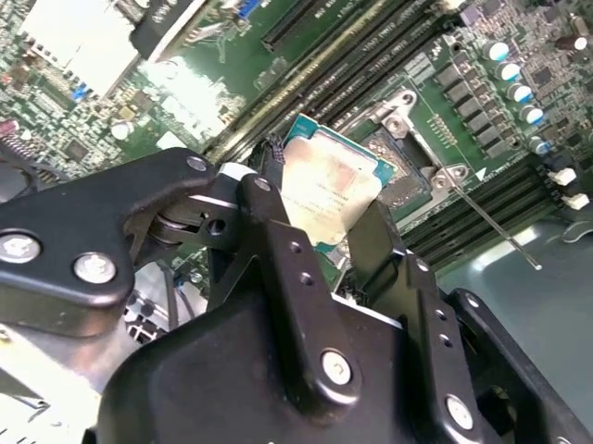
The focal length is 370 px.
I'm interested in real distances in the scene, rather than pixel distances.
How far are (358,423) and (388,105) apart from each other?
0.540 feet

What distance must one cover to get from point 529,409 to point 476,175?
153 mm

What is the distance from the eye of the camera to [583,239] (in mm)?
206

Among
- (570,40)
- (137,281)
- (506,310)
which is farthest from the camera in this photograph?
(137,281)

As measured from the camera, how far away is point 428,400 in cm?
6.9

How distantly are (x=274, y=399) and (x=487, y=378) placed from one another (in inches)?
2.78

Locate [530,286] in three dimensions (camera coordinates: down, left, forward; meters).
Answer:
(0.038, -0.134, 0.208)

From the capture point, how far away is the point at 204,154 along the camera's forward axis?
0.212m

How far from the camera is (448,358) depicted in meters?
0.082

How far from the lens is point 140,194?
0.086 metres

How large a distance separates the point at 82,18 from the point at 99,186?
13.7cm

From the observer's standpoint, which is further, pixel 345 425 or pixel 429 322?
pixel 429 322

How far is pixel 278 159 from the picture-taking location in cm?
13.9

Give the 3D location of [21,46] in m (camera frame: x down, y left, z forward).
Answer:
(-0.088, 0.139, 0.184)

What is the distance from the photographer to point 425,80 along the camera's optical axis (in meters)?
0.186

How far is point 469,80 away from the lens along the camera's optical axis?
0.185 metres

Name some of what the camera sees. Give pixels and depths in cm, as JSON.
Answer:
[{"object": "open socket", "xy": [408, 185], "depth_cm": 21.5}, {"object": "cpu", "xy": [333, 185], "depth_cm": 15.0}]

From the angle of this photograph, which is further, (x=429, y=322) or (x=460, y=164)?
(x=460, y=164)
